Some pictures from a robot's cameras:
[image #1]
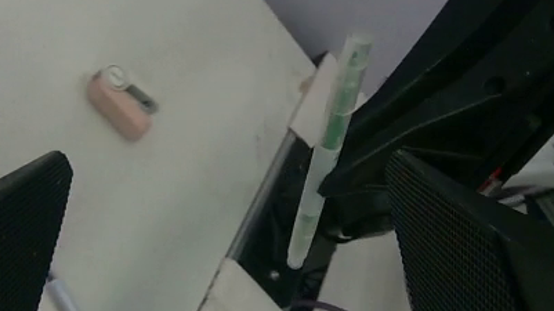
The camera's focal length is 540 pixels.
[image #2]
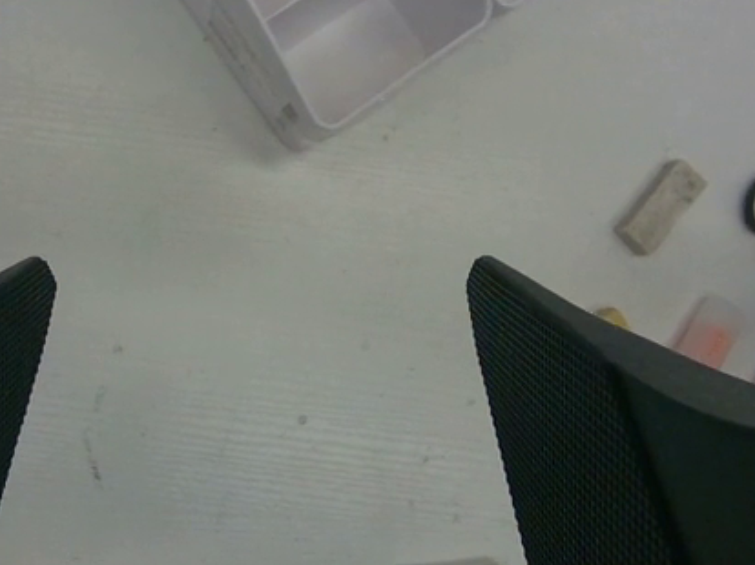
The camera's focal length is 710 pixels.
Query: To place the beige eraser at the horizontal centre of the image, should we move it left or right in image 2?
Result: left
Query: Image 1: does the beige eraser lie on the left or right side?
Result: left
